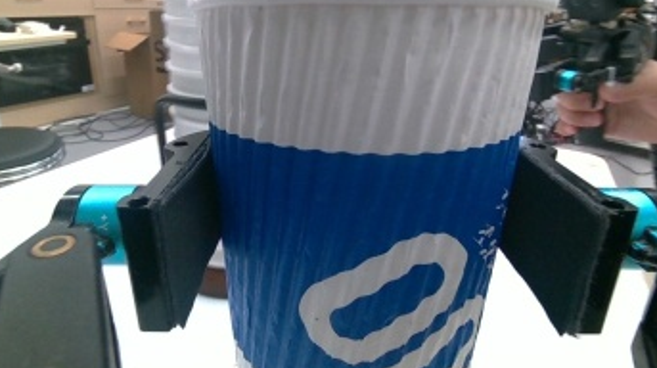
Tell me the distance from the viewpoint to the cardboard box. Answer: 2440 mm
